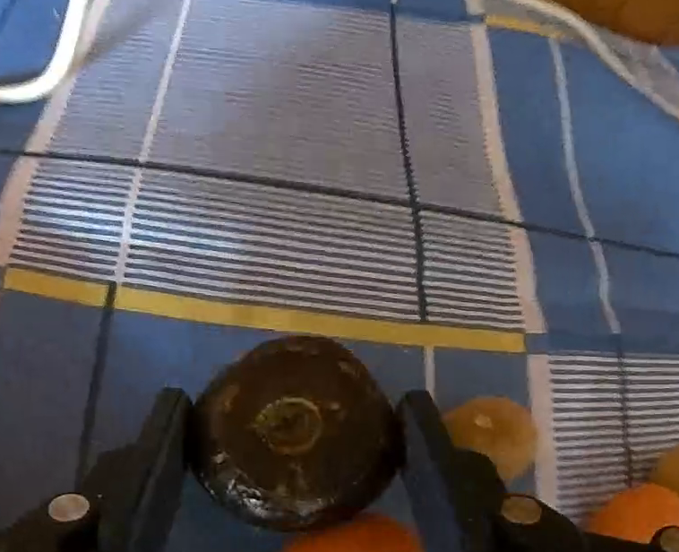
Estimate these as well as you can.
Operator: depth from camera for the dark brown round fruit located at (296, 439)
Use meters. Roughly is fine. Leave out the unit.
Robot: 0.11
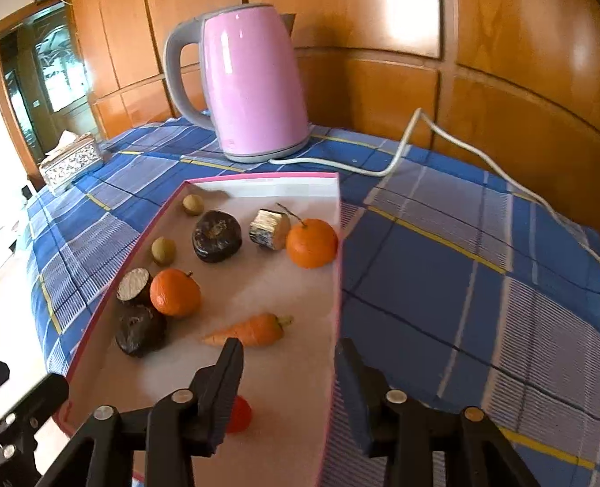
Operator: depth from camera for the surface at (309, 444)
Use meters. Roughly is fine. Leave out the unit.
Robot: 0.12
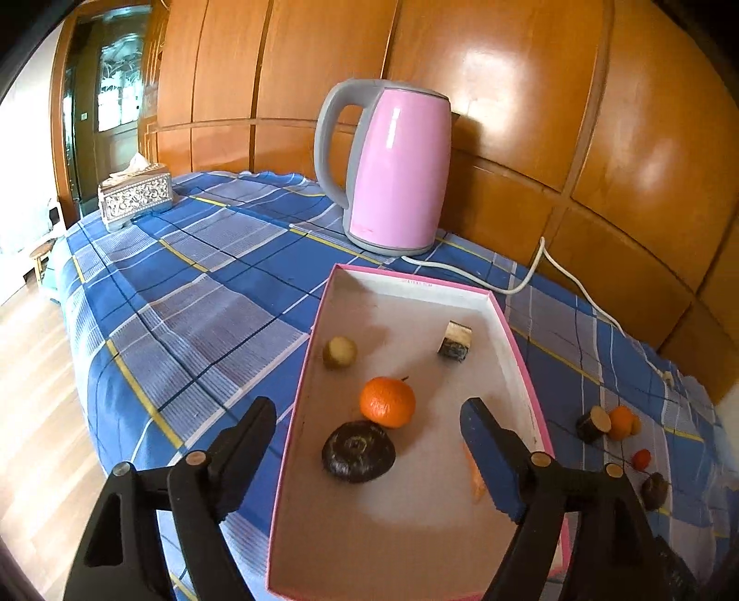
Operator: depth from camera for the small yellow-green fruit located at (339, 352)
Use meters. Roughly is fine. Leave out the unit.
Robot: 0.22
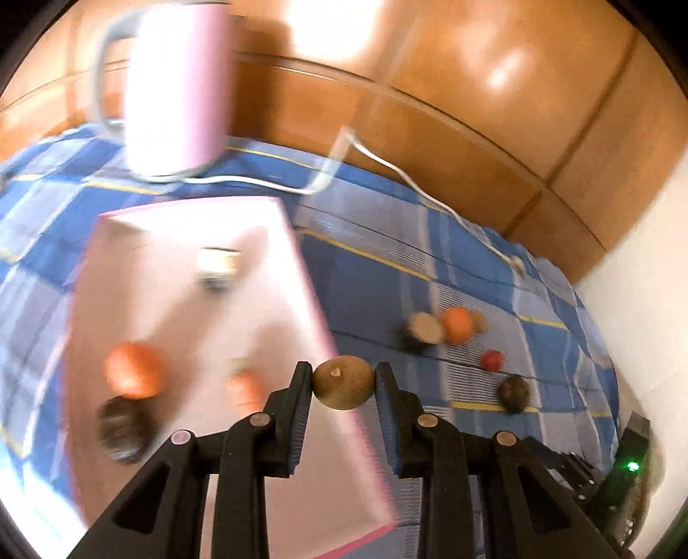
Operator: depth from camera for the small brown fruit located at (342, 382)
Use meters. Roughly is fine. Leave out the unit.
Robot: 0.11
